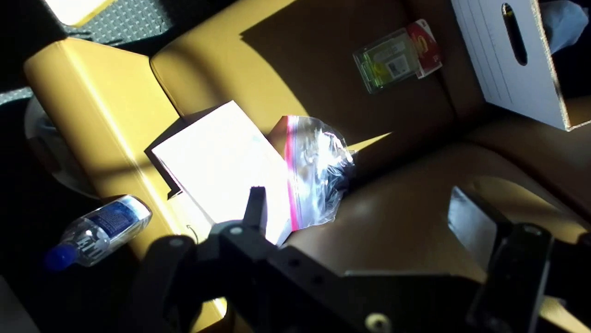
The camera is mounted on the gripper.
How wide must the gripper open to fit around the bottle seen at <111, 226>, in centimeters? 6.7 cm.
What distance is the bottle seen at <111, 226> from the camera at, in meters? 0.494 m.
